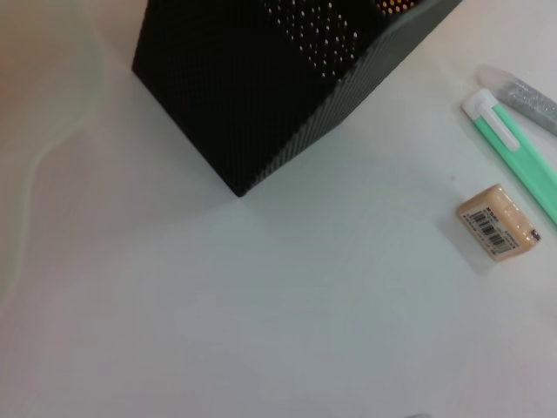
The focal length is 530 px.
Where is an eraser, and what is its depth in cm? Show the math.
Pixel: (498, 222)
Edge pixels: (474, 196), (521, 253)
Size in pixels = sqrt((521 - 474)^2 + (253 - 196)^2) = 74 px
True size: about 3.3 cm
Distance = focal length * true size / size in pixels = 530 * 3.3 / 74 = 23.6 cm
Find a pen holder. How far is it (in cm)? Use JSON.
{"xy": [262, 87], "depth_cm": 16.9}
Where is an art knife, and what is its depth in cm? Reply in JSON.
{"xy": [513, 148], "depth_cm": 27.8}
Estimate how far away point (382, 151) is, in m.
0.256
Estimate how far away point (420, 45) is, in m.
0.294
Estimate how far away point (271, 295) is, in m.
0.207
